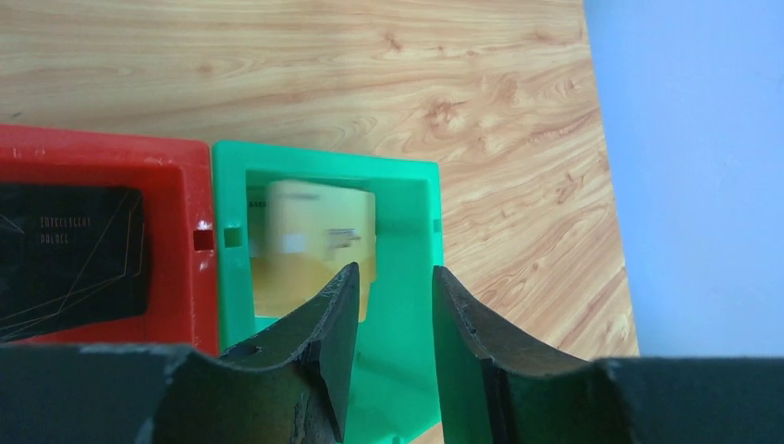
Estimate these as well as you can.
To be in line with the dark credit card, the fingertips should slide 0.12 meters to the left.
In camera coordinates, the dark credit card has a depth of 0.15 meters.
